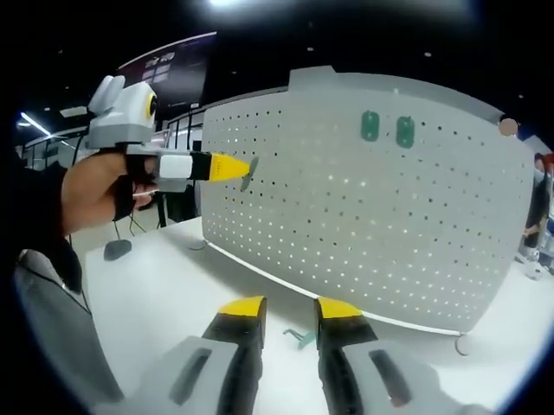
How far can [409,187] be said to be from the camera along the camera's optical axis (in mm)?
208

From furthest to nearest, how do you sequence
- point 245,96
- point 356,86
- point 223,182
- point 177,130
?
point 177,130 → point 245,96 → point 356,86 → point 223,182

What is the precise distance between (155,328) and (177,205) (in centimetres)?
271.6

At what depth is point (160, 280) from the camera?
11.99 inches

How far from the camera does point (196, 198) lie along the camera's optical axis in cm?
244.6

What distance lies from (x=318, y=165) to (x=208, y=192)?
302mm

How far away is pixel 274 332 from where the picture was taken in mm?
243

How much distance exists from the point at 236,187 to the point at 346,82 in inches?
119.10

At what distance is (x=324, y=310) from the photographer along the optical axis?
0.087 m

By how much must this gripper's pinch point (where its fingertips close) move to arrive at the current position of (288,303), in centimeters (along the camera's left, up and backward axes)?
(0.8, -11.8, -18.4)

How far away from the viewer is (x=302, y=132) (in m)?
0.274

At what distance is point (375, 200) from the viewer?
0.239 meters

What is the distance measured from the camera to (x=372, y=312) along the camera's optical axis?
0.271 metres

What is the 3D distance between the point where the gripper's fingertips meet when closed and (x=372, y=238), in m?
0.171

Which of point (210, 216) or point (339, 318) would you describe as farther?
point (210, 216)

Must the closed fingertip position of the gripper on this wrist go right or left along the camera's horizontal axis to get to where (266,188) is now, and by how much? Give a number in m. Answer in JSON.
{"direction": "left", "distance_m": 0.050}

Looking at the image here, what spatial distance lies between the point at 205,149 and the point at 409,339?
608mm

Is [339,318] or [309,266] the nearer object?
[339,318]

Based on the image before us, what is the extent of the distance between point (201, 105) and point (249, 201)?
42.4 centimetres

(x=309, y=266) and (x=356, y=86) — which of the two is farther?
(x=356, y=86)

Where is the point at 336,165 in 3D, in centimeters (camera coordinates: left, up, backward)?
(-7.3, 6.8, -25.9)

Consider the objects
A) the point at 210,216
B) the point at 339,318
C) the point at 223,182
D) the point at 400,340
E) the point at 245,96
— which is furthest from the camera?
the point at 245,96

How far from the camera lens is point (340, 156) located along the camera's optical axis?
252 mm

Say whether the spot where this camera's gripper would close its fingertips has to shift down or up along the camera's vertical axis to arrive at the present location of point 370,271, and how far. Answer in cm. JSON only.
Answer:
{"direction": "down", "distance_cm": 4.2}

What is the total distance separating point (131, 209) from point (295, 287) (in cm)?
32.6

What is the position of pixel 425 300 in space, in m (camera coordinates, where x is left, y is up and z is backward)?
(-0.233, -0.150, -0.214)

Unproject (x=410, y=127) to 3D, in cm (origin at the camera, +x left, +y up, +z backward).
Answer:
(-16.8, 11.5, -18.8)
